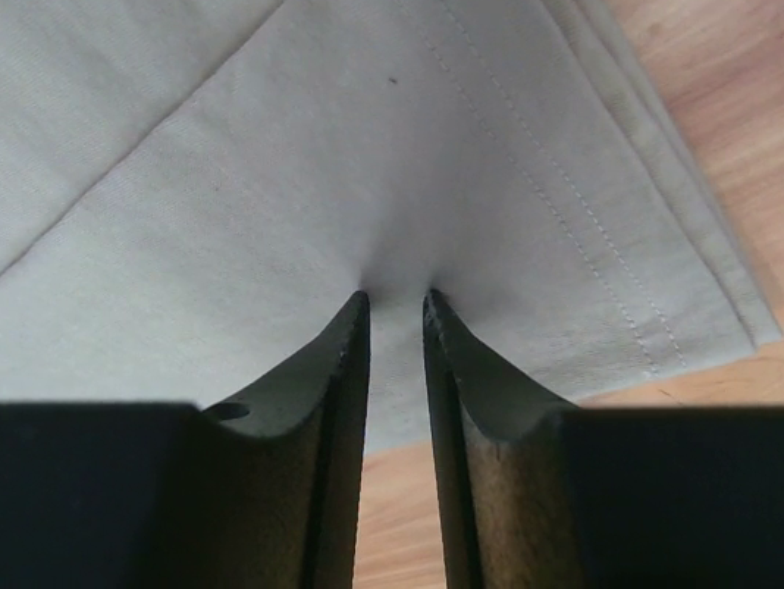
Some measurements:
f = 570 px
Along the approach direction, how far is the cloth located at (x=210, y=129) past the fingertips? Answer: Approximately 2.1 centimetres
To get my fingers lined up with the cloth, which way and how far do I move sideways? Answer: Left 4.2 centimetres
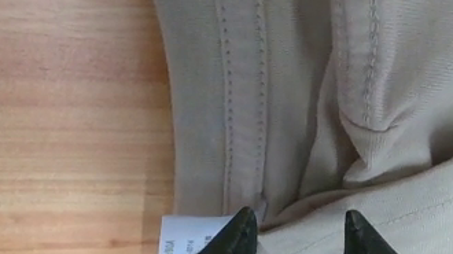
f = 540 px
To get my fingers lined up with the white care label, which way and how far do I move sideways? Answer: Left 3.2 centimetres
